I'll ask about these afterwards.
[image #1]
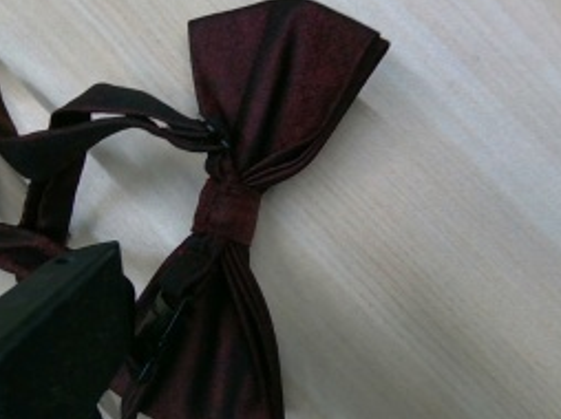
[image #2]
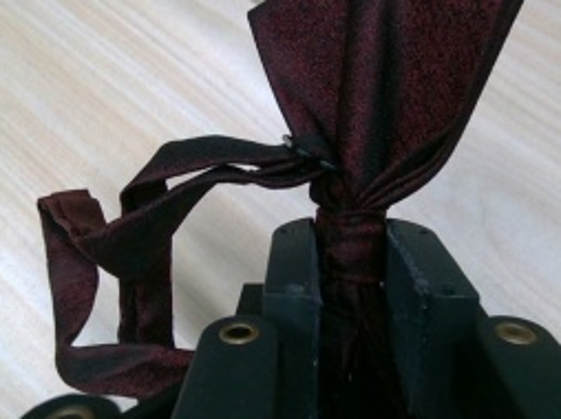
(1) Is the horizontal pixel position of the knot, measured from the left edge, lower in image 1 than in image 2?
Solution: Yes.
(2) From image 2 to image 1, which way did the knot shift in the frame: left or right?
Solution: Left.
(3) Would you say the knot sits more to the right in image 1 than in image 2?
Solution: No.
